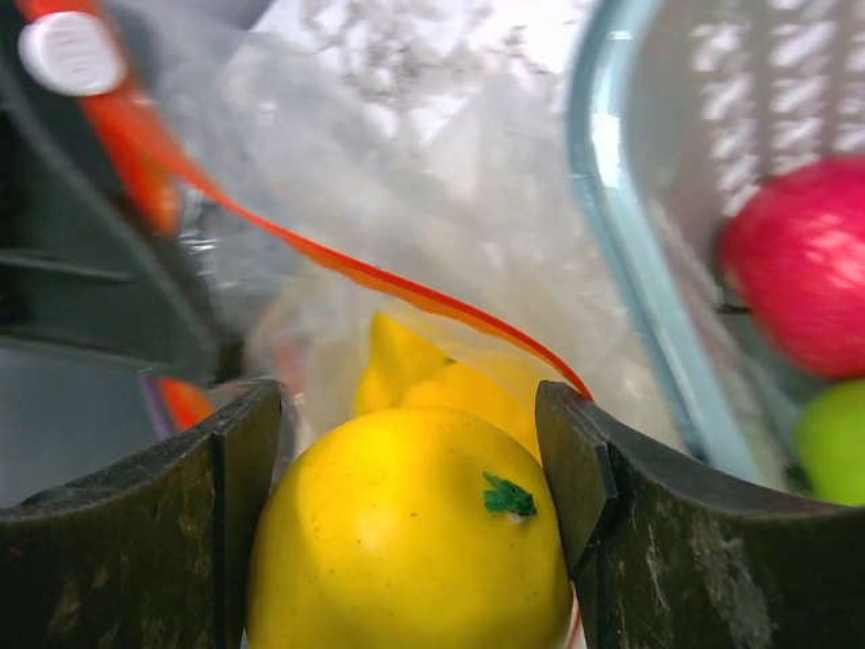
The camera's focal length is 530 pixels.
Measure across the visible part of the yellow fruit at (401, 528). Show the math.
Real size: about 6.6 cm
Endpoints: (258, 528), (557, 528)
Size in the image = 557 - 258 = 299 px
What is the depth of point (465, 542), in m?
0.106
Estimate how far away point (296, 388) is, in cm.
39.2
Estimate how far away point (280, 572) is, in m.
0.108
